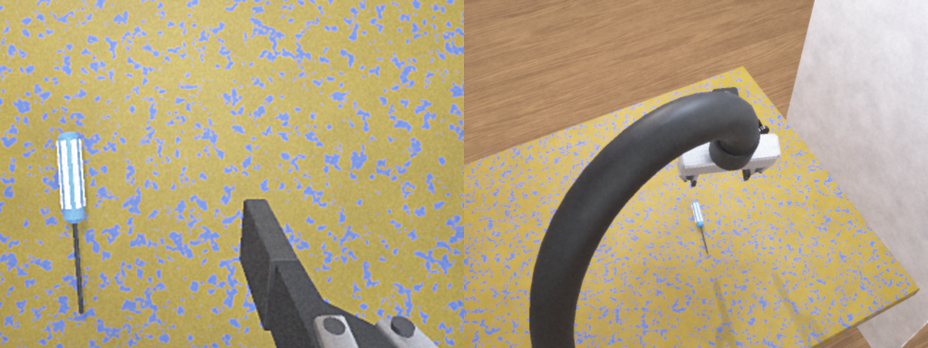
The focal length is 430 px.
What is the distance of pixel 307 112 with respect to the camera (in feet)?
1.013

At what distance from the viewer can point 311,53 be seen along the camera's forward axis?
0.305 m

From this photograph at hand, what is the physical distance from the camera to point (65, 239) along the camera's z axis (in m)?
0.281

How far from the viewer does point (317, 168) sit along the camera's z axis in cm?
31.5

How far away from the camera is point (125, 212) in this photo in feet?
0.946

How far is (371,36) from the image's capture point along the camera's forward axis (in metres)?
0.313
